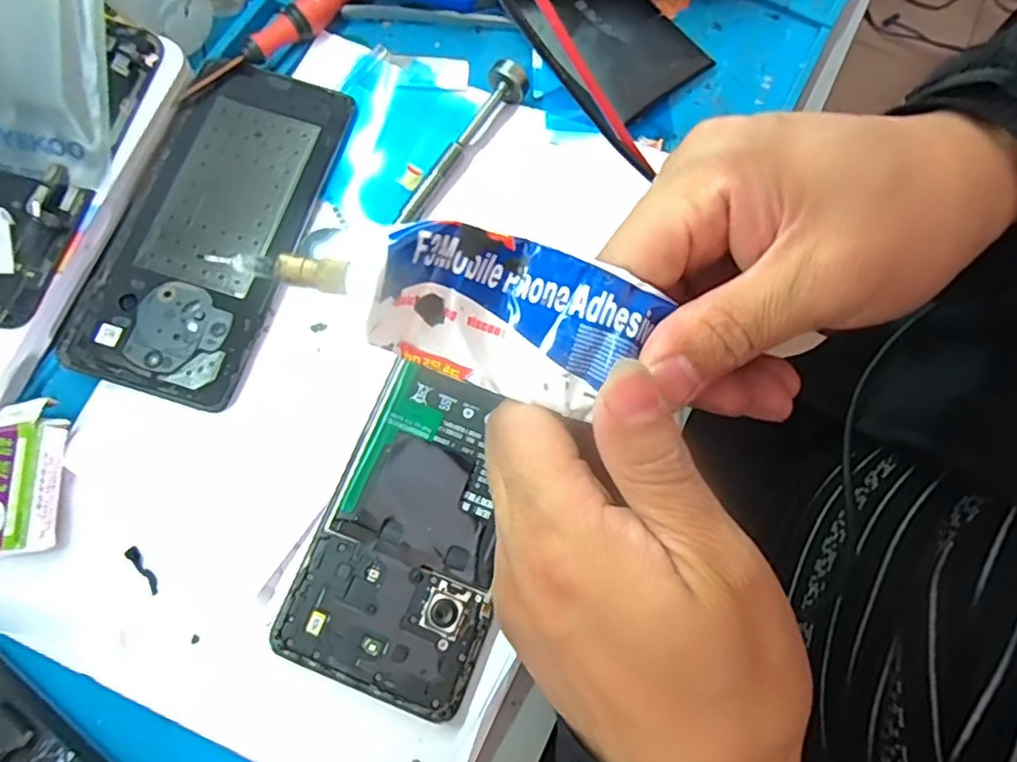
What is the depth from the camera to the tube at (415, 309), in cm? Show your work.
Opposite edges: (205, 256), (598, 393)
Physical size across the line of sight ≈ 11.8 cm
Apparent size = √((598 − 205)² + (393 − 256)²) = 416 px
Focal length ≈ 610 px
Depth = focal length × physical size ÷ apparent size = 610 × 11.8 ÷ 416 = 17.3 cm
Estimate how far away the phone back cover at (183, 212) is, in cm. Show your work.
Opposite edges: (278, 74), (138, 391)
Physical size across the line of sight ≈ 15.5 cm
Apparent size = √((278 − 138)² + (391 − 74)²) = 347 px
Depth = focal length × physical size ÷ apparent size = 610 × 15.5 ÷ 347 = 27.2 cm
